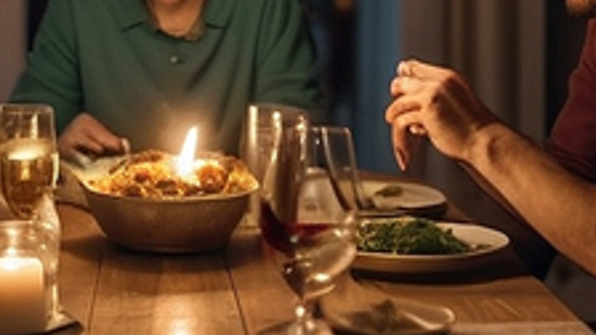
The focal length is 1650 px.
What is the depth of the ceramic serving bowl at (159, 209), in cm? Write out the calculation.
Opposite edges: (80, 185), (256, 190)
Physical size ≈ 23.0 cm
Apparent size = sqrt((256 - 80)^2 + (190 - 185)^2) = 176 px
Depth = focal length * physical size / apparent size = 1650 * 23.0 / 176 = 215.6 cm
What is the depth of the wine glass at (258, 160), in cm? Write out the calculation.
Opposite edges: (301, 109), (248, 224)
Physical size ≈ 17.3 cm
Apparent size = sqrt((301 - 248)^2 + (224 - 109)^2) = 127 px
Depth = focal length * physical size / apparent size = 1650 * 17.3 / 127 = 224.8 cm
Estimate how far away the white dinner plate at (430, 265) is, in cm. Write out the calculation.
Opposite edges: (358, 249), (510, 249)
Physical size ≈ 18.8 cm
Apparent size = 510 - 358 = 152 px
Depth = focal length * physical size / apparent size = 1650 * 18.8 / 152 = 204.1 cm
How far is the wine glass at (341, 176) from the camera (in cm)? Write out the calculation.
Opposite edges: (328, 125), (356, 216)
Physical size ≈ 9.9 cm
Apparent size = sqrt((356 - 328)^2 + (216 - 125)^2) = 95 px
Depth = focal length * physical size / apparent size = 1650 * 9.9 / 95 = 171.9 cm
